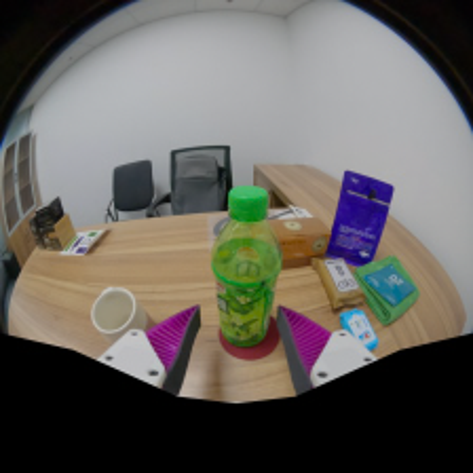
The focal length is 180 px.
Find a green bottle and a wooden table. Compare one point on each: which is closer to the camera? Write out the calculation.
Green bottle: pixel (246, 290), depth ≈ 15.1 cm
Wooden table: pixel (159, 265), depth ≈ 36.4 cm
Depths: 15.1 < 36.4
Answer: green bottle
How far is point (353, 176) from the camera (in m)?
0.30
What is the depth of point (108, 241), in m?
0.44
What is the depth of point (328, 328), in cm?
23.4
